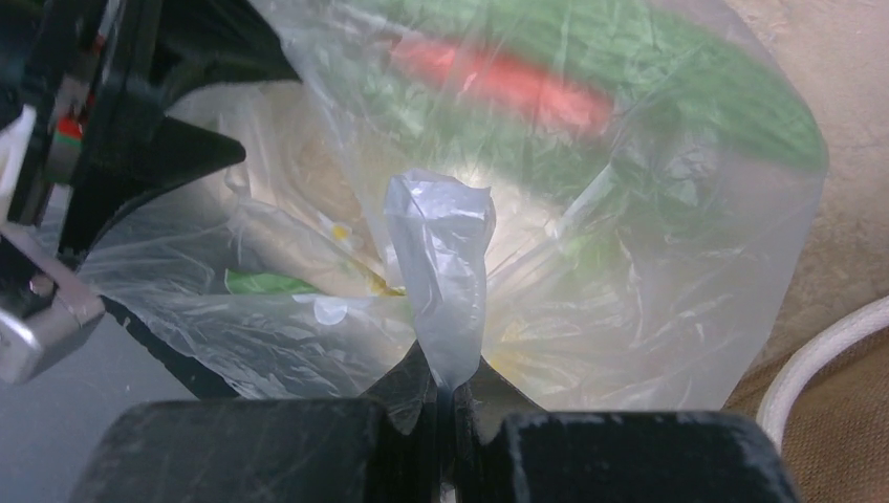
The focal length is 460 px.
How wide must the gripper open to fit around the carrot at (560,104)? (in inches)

~1.3 inches

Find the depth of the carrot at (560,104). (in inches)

~11.8 inches

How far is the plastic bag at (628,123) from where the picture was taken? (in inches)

~11.7 inches

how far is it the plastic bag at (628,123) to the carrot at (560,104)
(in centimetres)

~4.6 centimetres

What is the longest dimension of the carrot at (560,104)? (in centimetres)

~15.2 centimetres

